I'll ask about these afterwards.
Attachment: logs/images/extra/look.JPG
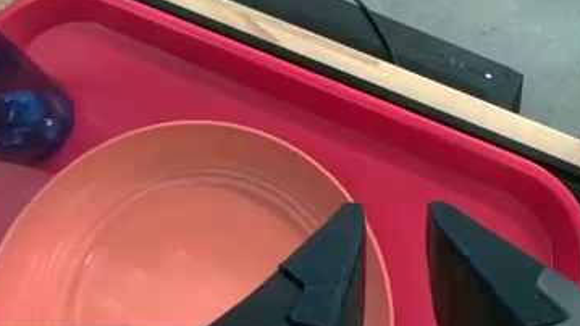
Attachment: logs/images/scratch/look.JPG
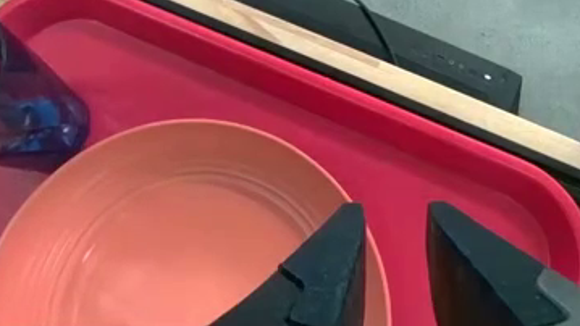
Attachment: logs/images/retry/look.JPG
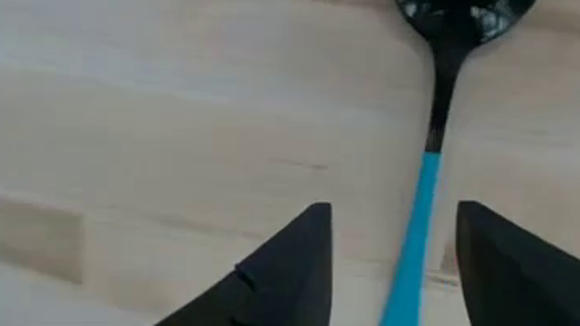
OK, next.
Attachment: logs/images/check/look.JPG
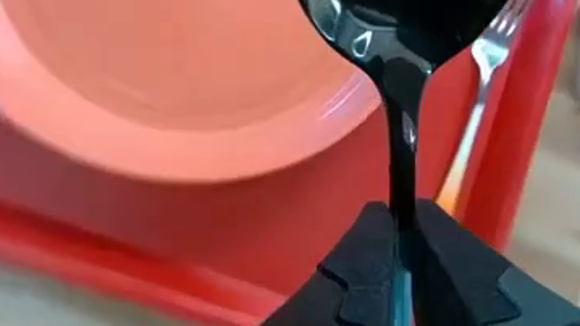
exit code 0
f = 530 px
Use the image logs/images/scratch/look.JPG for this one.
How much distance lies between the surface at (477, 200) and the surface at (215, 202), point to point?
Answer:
180 millimetres
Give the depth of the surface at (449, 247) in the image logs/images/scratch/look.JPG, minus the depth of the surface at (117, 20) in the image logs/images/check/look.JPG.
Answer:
-195 millimetres
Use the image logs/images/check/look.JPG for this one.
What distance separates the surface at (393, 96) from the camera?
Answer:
99 millimetres
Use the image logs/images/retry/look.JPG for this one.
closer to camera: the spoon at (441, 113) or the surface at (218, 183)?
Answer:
the spoon at (441, 113)
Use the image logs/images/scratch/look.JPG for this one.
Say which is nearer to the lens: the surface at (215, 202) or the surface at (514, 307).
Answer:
the surface at (514, 307)
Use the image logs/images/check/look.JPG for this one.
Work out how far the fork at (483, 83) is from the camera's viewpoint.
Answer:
324 millimetres
